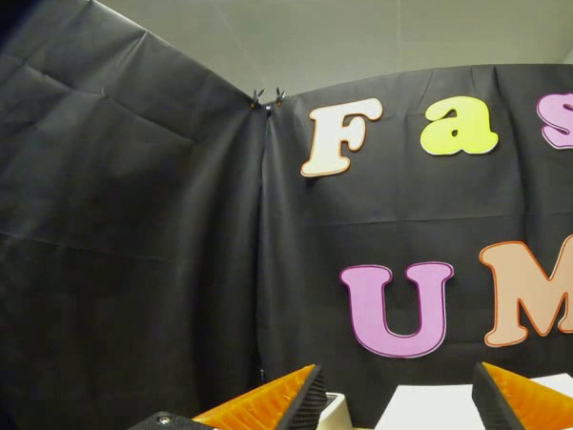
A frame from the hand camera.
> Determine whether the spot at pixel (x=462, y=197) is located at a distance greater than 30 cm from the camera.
yes
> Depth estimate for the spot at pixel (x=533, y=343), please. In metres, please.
0.47 m
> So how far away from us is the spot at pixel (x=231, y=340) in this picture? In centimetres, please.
82 cm
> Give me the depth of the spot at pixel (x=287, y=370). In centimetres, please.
84 cm
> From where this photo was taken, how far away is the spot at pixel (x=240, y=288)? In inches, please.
36 in
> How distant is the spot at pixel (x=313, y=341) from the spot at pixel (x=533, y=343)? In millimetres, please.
604 mm
